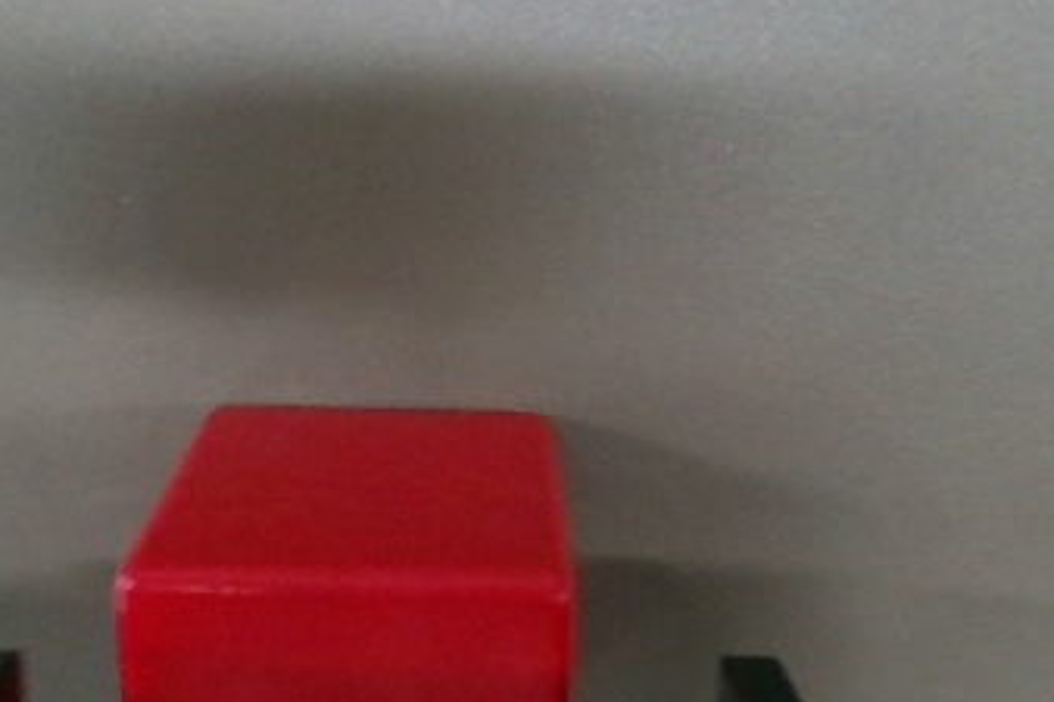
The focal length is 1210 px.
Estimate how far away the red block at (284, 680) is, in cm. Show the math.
True span ≈ 4.8 cm
Endpoints: (123, 680), (569, 680)
Apparent span = 569 − 123 = 446 px
Distance from the camera = focal length × true span ÷ apparent span = 1210 × 4.8 ÷ 446 = 13.0 cm
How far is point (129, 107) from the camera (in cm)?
16.4
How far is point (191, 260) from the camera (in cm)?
16.8
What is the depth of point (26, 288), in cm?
16.9
